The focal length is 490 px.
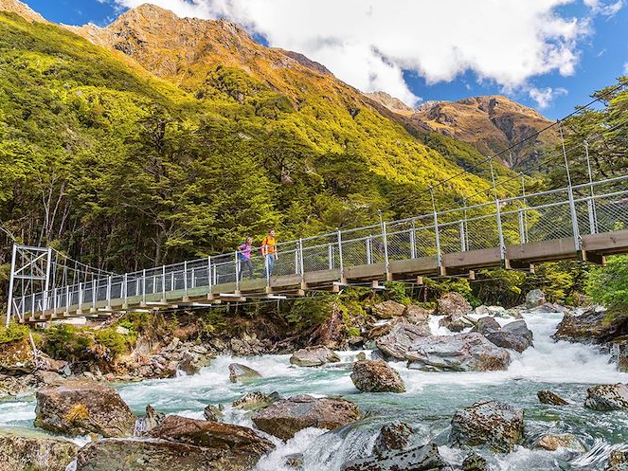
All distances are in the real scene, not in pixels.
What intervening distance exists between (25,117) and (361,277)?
3108cm

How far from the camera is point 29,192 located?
2773 centimetres

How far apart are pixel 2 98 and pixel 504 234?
31.8 m

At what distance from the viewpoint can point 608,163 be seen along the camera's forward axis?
22211mm

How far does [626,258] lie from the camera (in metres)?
14.6

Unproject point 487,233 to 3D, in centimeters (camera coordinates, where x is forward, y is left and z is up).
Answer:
(1137, -397, 4)

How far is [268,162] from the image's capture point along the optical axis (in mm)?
35724

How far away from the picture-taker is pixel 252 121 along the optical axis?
5055 centimetres

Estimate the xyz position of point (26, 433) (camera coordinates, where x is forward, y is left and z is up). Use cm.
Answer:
(764, 462, -319)

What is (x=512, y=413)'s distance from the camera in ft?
25.3

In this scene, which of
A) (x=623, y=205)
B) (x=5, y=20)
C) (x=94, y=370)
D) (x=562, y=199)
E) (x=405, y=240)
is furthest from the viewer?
(x=5, y=20)

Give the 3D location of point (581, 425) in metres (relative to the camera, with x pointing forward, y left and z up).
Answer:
(7.97, -4.27, -3.05)

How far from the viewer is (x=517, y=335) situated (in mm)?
18140

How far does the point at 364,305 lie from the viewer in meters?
30.0

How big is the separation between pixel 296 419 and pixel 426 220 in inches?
1069

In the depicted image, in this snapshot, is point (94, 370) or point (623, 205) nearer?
point (623, 205)

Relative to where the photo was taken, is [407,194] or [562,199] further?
[407,194]

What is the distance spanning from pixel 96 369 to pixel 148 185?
35.4ft

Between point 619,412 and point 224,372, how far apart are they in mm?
12578

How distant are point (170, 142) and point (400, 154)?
4466 centimetres

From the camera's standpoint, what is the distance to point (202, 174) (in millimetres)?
27214

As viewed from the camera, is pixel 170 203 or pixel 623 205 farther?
pixel 170 203

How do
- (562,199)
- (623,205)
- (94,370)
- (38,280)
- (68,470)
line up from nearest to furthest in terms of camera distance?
1. (68,470)
2. (623,205)
3. (94,370)
4. (562,199)
5. (38,280)
